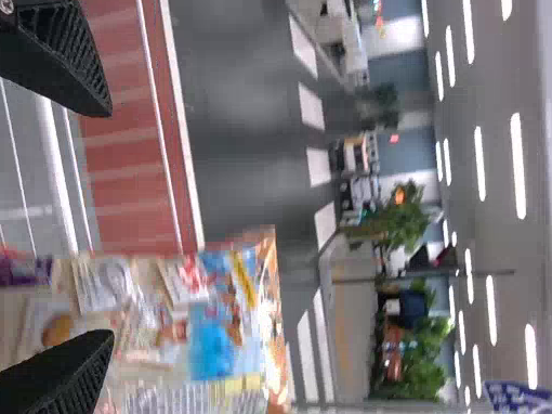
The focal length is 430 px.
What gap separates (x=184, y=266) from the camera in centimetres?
26.8

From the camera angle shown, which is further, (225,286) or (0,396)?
(225,286)

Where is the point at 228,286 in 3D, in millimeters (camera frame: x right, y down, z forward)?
(-30, 51, 270)

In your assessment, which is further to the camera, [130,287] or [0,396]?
[130,287]

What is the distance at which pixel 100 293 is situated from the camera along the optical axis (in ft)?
0.77

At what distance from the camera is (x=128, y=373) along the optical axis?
22.7cm

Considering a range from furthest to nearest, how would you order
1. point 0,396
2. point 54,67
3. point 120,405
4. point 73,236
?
point 73,236, point 120,405, point 54,67, point 0,396

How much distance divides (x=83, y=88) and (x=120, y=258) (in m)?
0.14

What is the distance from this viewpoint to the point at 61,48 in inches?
5.00

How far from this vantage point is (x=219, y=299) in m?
0.26

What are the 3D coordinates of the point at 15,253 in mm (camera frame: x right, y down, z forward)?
(-145, 26, 237)

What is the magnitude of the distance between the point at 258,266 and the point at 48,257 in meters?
0.13

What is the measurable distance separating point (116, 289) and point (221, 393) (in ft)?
0.28

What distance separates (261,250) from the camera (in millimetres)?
293

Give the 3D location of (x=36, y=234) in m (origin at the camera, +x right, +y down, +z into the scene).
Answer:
(-0.181, 0.021, 0.322)

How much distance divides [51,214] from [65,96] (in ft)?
0.71

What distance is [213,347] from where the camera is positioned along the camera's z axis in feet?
0.82

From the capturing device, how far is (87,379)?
12.9 centimetres

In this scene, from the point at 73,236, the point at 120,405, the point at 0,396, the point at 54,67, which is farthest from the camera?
the point at 73,236

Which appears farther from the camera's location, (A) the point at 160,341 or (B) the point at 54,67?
(A) the point at 160,341

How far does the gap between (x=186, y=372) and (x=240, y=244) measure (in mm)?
92

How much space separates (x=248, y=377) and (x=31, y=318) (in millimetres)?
125

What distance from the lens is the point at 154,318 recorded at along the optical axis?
239 mm
